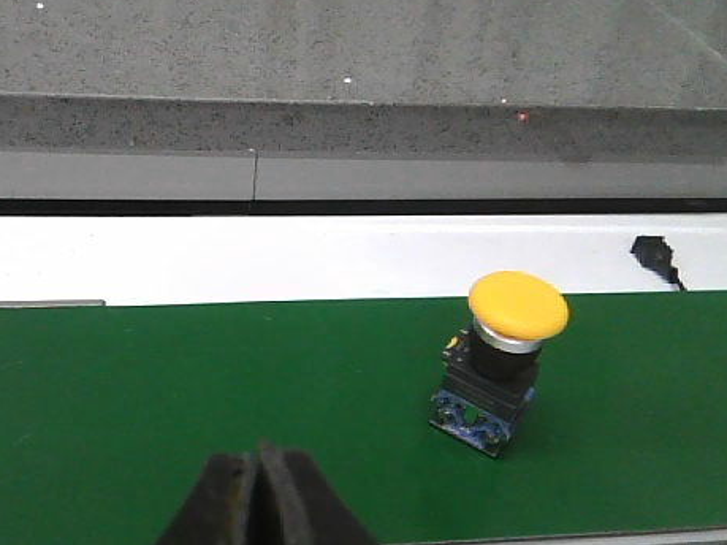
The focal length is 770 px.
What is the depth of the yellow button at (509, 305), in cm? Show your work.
Actual size ≈ 3.7 cm
Edges: (471, 305), (566, 305)
Size in pixels = 566 − 471 = 95 px
Depth = focal length × actual size / size in pixels = 770 × 3.7 / 95 = 30.0 cm
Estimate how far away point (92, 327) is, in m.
0.390
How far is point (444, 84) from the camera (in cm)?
56.1
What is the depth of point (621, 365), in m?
0.392
